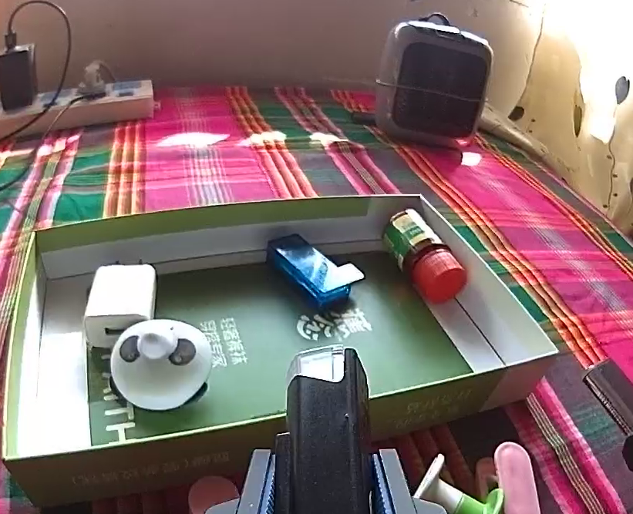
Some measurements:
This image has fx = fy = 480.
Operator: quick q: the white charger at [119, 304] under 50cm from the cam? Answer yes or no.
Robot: yes
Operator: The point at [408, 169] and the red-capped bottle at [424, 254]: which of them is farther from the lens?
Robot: the point at [408, 169]
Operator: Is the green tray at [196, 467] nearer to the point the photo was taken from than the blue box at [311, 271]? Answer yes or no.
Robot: yes
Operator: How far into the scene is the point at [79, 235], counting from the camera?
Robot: 24.1cm
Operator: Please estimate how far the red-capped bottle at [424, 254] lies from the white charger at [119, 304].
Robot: 16.7cm
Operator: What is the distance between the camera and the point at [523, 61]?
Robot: 64.7cm
